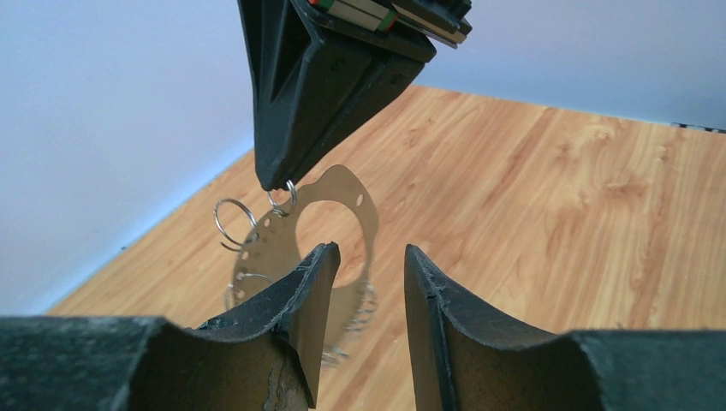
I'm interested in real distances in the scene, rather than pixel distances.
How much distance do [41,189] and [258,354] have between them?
61.0 cm

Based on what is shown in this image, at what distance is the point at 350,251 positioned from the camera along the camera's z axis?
0.48m

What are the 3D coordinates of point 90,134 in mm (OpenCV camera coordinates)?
(-393, -104, 514)

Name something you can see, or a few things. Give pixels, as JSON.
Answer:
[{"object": "keyring", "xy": [282, 212]}]

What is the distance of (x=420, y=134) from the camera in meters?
0.63

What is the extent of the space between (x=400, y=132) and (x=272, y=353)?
0.61 metres

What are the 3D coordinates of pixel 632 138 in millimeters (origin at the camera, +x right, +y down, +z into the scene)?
(376, -101, 524)

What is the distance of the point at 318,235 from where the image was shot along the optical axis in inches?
20.05

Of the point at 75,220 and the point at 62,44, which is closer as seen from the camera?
the point at 62,44

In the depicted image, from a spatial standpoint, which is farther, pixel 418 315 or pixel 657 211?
pixel 657 211

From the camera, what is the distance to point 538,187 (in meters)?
0.50

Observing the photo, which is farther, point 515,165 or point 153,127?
point 153,127

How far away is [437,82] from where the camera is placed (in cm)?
80.0

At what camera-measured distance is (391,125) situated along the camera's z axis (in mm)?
668

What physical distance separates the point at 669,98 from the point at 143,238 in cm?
85.4

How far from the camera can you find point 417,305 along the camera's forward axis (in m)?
0.11

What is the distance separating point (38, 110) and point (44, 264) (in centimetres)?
21.4

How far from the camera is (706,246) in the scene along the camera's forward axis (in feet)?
1.28
